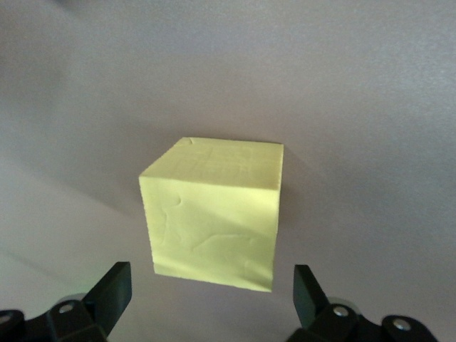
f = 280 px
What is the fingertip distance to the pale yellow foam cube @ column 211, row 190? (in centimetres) 7
